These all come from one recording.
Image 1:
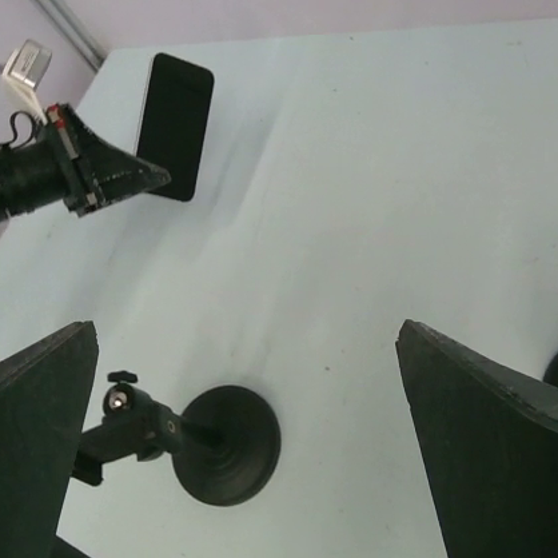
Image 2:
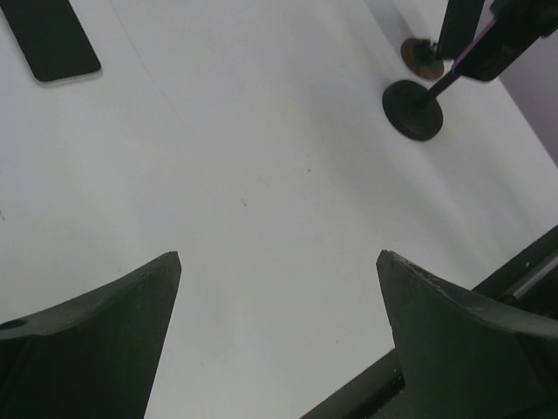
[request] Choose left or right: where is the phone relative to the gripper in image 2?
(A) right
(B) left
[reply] (B)
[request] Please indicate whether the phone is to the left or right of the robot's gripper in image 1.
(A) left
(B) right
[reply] (A)
